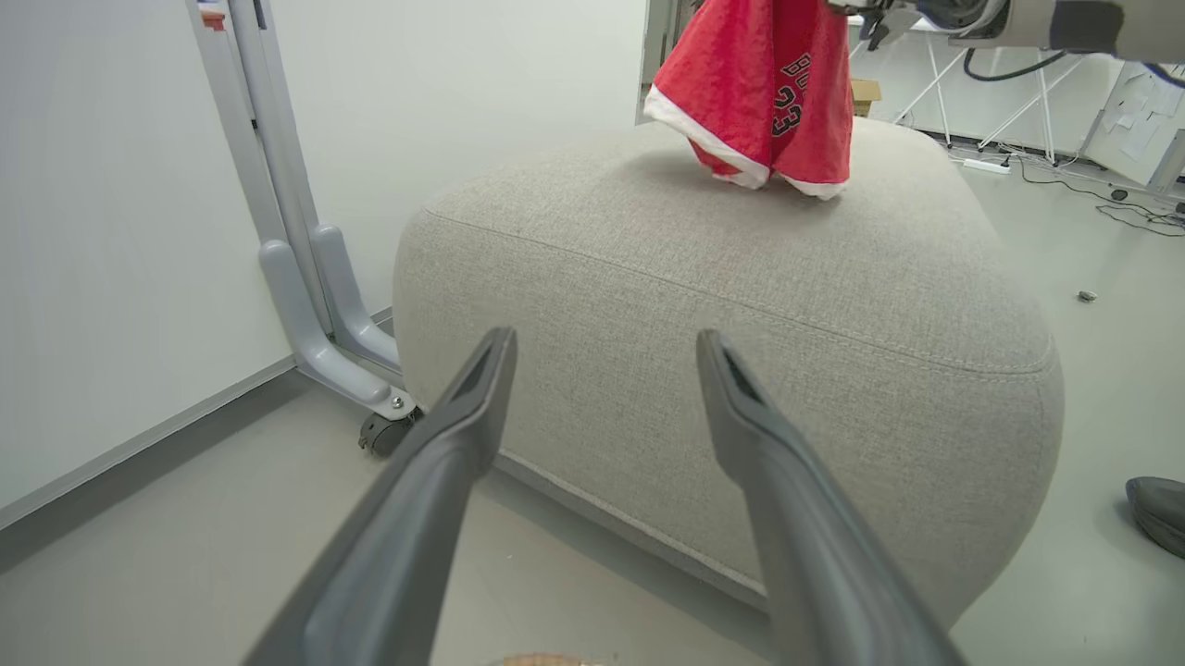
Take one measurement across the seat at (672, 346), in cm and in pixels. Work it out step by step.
Real size ≈ 51.4 cm
Edges: (394, 312), (1064, 394)
Apparent size = √((1064 - 394)² + (394 - 312)²) = 675 px
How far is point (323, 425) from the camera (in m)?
0.600
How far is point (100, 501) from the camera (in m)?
0.480
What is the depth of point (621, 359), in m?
0.326
